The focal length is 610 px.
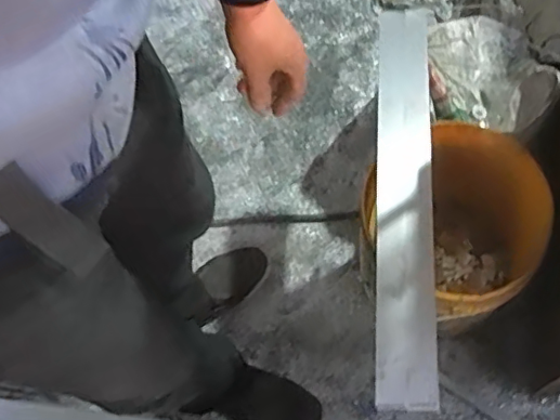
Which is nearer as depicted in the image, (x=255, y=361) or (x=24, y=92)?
(x=24, y=92)

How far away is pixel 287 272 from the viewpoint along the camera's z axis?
4.076ft

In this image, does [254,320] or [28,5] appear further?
[254,320]

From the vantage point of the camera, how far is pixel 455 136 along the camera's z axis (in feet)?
3.221

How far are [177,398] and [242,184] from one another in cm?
53.6

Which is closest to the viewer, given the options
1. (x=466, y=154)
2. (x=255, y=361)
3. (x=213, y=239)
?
(x=466, y=154)

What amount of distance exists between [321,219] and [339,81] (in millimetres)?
344

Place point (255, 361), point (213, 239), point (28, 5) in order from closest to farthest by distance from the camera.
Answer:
point (28, 5)
point (255, 361)
point (213, 239)

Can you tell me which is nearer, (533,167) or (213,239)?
(533,167)

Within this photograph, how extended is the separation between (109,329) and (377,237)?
0.368m

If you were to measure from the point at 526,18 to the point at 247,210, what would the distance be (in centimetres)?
72.9

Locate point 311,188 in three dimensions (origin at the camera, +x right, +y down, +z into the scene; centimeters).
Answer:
(7.2, -4.6, 131.9)

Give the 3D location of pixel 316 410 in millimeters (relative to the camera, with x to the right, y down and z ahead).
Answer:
(69, 356, 1089)

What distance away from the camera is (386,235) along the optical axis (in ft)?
2.749

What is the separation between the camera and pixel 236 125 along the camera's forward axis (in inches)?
55.24

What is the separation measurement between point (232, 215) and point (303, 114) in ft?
0.910

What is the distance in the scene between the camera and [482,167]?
96.9 cm

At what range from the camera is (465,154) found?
0.991m

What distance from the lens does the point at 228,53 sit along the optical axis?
1.479m

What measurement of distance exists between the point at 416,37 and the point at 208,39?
0.655 metres

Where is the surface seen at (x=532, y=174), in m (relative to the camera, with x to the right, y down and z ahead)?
(0.382, -0.054, 0.873)

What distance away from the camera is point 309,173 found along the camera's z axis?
1336 mm

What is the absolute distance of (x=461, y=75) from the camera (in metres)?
1.108
